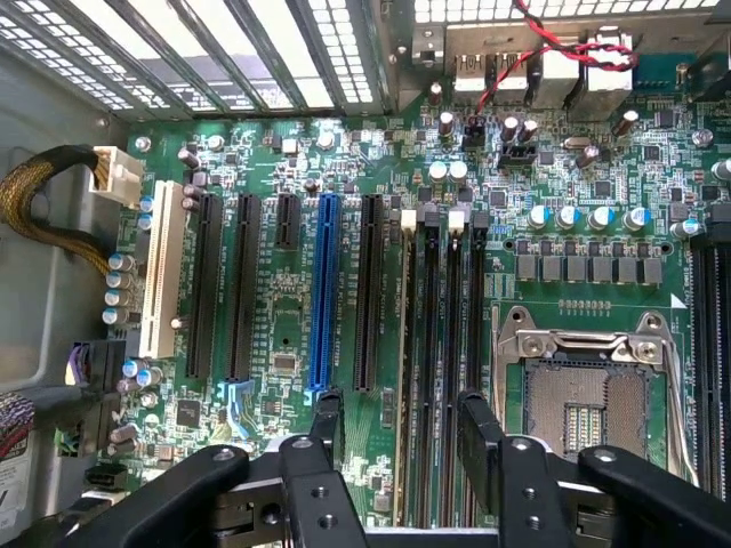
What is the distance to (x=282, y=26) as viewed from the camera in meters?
0.159

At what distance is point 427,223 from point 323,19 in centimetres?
8.7

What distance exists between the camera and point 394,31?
184mm

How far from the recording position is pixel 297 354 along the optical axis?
213 millimetres

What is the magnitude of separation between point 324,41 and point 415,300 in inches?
4.39

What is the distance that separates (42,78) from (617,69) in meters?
0.242

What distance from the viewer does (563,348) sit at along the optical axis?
0.194 m

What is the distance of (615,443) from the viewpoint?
7.33 inches

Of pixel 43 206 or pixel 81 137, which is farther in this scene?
pixel 81 137

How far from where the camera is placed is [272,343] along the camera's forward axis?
0.216m

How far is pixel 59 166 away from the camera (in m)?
0.174

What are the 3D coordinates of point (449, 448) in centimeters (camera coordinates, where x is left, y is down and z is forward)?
(-3.7, 7.4, 19.5)

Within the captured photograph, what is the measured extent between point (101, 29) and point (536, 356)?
0.215 metres

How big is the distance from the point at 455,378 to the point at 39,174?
0.185 meters

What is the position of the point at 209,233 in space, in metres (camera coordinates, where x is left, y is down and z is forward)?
(0.075, -0.022, 0.216)

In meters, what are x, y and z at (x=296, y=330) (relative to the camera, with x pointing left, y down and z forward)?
(0.033, 0.024, 0.215)

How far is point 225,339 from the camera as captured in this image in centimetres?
21.7

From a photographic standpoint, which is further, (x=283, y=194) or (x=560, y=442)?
(x=283, y=194)

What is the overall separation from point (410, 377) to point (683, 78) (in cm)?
18.1

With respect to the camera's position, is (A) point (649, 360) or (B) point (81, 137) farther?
(B) point (81, 137)

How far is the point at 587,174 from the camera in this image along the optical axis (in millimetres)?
202
